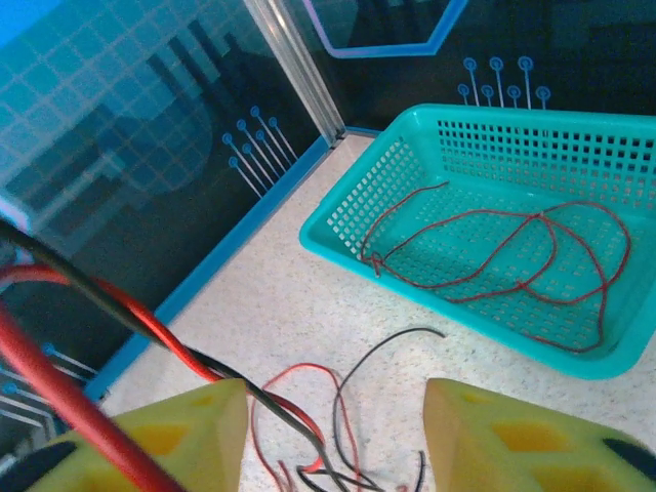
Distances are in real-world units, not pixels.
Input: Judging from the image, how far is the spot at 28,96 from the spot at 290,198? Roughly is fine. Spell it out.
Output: forty centimetres
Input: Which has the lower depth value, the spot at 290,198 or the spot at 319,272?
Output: the spot at 319,272
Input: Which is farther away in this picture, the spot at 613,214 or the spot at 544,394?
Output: the spot at 613,214
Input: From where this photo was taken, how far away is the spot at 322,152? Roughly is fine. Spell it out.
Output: eighty-three centimetres
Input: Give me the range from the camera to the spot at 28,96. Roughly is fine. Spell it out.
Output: fifty-one centimetres
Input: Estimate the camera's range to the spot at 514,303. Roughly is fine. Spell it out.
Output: forty-two centimetres
